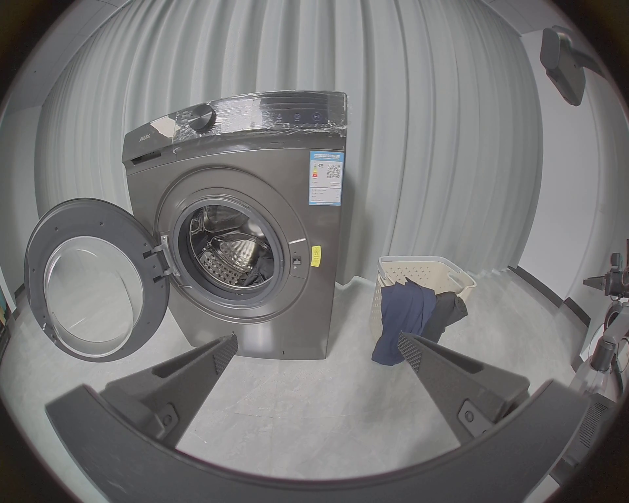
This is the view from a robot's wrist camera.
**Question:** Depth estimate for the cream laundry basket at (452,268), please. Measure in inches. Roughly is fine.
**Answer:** Around 25 in.

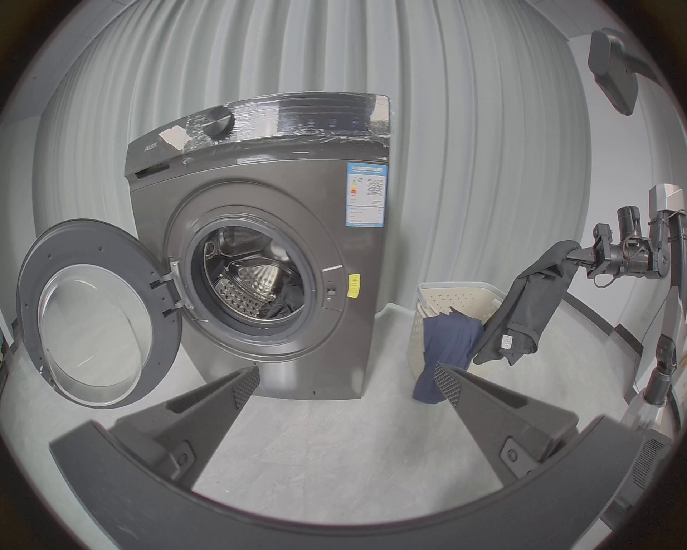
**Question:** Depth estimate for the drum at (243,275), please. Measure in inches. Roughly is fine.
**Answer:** Around 27 in.

